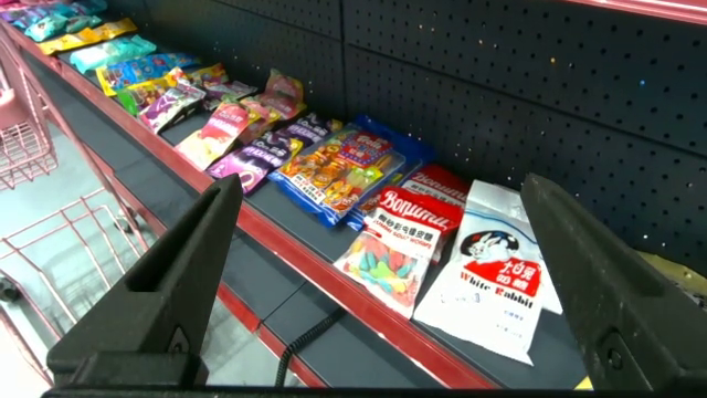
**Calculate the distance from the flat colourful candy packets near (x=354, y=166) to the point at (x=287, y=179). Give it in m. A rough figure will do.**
I get 0.11m.

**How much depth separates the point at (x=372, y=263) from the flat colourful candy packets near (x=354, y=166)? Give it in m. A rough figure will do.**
Estimated 0.12m.

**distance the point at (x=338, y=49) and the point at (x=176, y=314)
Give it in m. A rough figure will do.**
0.69m

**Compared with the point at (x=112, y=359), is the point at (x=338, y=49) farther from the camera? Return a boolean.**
true

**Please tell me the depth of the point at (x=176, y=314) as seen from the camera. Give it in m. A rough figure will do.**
It's about 0.08m away.

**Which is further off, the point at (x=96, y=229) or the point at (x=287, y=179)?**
The point at (x=96, y=229) is the farther one.

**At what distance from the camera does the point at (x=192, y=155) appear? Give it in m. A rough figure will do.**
It's 0.70m away.

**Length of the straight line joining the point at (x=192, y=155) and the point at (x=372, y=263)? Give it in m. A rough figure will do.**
Roughly 0.43m in a straight line.

